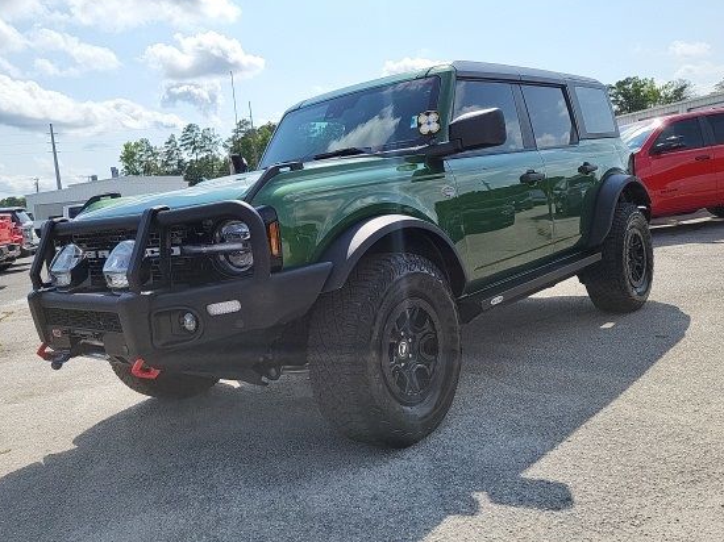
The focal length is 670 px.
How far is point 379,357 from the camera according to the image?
2922mm

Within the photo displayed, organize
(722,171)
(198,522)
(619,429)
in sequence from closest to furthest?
(198,522) < (619,429) < (722,171)

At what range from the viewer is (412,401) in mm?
3115

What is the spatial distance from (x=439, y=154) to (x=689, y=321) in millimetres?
2706

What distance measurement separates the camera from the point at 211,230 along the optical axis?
2791 millimetres

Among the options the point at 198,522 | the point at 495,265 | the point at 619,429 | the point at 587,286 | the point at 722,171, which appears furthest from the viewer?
the point at 722,171

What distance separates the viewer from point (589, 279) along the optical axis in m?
5.31

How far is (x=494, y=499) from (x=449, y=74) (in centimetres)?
240

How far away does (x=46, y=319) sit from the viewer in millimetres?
3179

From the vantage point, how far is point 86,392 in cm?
457

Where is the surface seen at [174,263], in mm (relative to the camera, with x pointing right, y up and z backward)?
(-794, 31, -2802)

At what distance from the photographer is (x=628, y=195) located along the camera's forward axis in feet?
18.4

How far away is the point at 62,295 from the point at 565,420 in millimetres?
2456

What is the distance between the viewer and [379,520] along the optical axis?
8.11 feet

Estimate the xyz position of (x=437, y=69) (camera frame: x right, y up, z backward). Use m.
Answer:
(0.44, 1.19, -3.90)

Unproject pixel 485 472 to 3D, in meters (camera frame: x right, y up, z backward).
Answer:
(0.51, -0.84, -2.79)

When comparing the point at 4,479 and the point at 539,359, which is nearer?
the point at 4,479

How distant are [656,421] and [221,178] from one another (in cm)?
262

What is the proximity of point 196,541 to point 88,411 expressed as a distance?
6.70 feet

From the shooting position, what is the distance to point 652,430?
308 centimetres

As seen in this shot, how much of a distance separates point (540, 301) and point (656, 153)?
4.91 m

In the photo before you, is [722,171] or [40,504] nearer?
[40,504]

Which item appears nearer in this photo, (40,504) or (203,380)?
(40,504)
